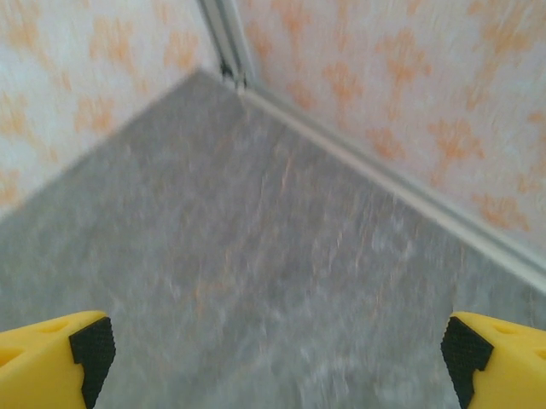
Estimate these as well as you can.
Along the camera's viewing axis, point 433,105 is 12 inches out.
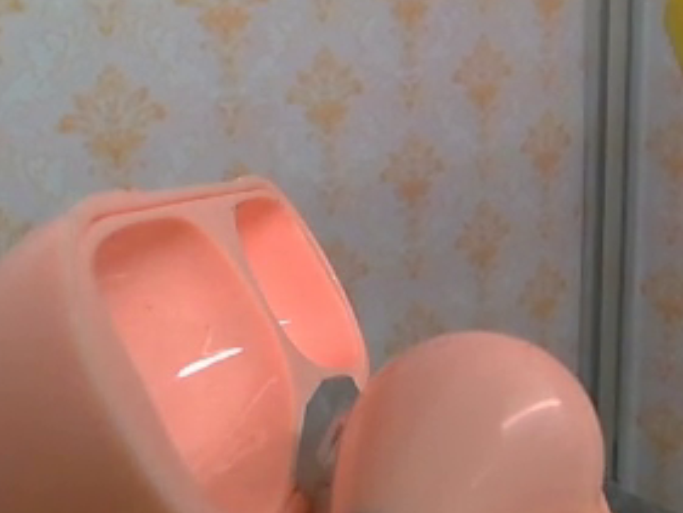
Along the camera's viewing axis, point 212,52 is 22 inches out.
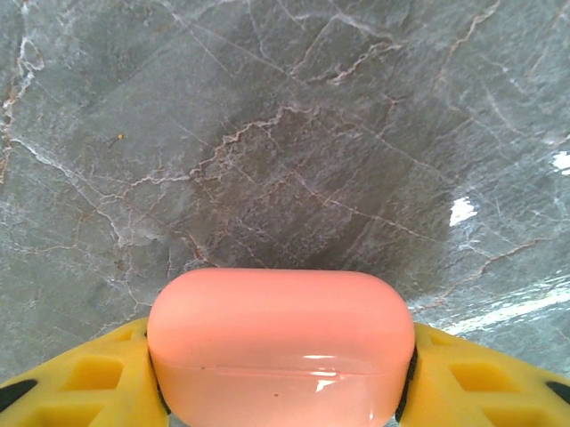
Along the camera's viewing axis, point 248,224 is 4 inches out.
